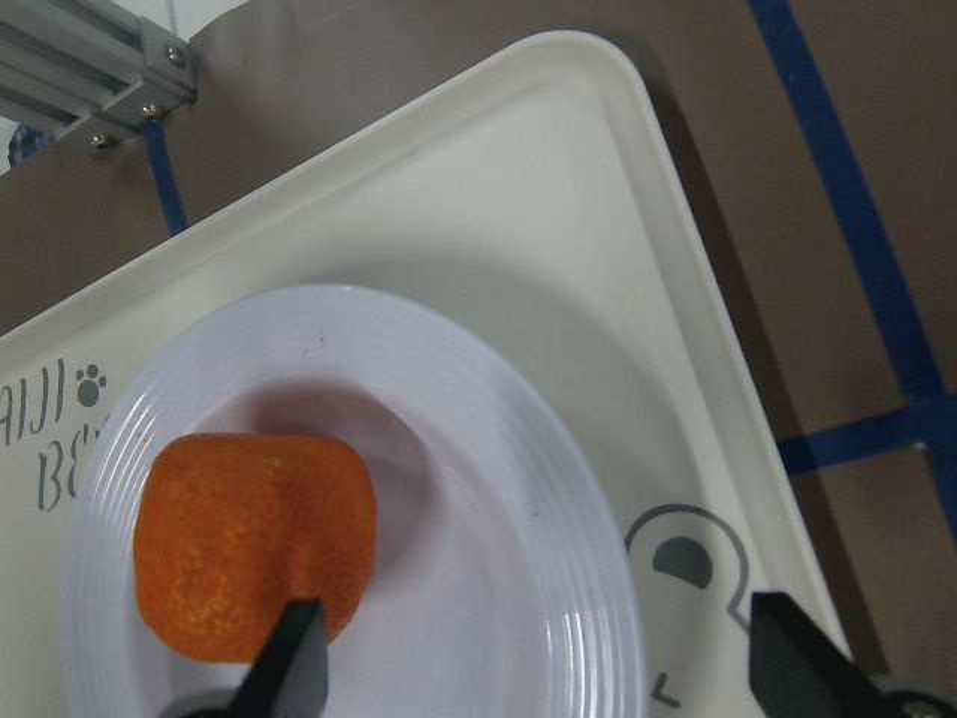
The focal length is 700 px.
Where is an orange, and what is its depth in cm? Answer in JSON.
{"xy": [254, 522], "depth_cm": 18.9}
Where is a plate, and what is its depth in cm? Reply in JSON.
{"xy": [500, 609], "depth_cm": 22.5}
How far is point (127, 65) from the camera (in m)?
0.272
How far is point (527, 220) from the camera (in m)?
0.232
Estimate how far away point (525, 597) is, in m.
0.211
